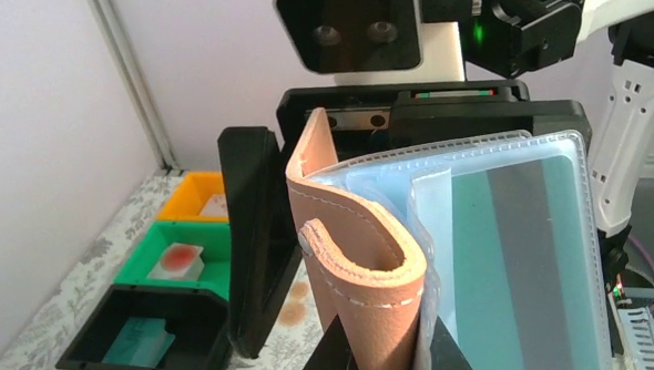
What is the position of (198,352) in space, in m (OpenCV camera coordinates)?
(-0.166, 0.220, 0.662)

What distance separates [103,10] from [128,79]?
0.130 meters

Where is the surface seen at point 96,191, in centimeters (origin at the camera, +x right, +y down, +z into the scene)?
(-39.5, 0.9, 87.7)

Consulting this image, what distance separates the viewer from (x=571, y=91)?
76.8 centimetres

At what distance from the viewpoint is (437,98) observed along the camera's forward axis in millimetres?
179

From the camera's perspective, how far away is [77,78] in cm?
81.7

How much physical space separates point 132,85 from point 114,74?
42 mm

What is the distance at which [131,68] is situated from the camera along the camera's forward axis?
91.4 centimetres

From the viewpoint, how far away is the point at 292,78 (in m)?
0.875

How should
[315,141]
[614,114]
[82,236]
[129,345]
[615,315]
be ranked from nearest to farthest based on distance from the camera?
1. [315,141]
2. [614,114]
3. [615,315]
4. [129,345]
5. [82,236]

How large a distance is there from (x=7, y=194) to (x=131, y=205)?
0.786 ft

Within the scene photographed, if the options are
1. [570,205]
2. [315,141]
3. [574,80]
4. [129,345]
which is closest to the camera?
[570,205]

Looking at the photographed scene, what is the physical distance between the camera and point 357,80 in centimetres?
19.3

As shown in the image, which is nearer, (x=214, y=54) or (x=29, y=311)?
(x=29, y=311)

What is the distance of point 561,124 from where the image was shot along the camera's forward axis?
156mm

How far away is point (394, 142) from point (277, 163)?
46mm

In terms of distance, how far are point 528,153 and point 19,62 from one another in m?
0.791

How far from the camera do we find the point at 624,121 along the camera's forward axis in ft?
1.495

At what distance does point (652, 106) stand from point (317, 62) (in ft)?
1.380

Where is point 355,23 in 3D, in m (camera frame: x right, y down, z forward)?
(0.009, -0.049, 0.143)

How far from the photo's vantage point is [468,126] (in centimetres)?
16.9

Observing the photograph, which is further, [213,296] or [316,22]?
[213,296]

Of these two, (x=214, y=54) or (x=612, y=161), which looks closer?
(x=612, y=161)
